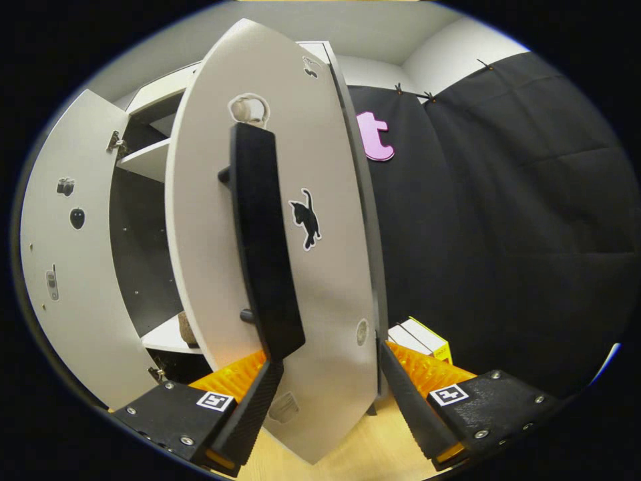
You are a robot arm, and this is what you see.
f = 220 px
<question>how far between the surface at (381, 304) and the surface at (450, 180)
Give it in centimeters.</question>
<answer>87.9</answer>
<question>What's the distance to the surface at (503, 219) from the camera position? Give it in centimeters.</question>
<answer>66.9</answer>
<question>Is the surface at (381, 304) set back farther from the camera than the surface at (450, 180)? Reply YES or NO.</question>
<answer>NO</answer>
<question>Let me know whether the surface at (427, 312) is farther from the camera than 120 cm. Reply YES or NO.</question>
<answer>NO</answer>
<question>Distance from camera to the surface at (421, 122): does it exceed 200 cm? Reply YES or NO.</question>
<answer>NO</answer>
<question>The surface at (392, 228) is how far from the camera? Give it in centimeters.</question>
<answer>80.5</answer>
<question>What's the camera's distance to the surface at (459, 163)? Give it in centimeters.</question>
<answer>82.7</answer>
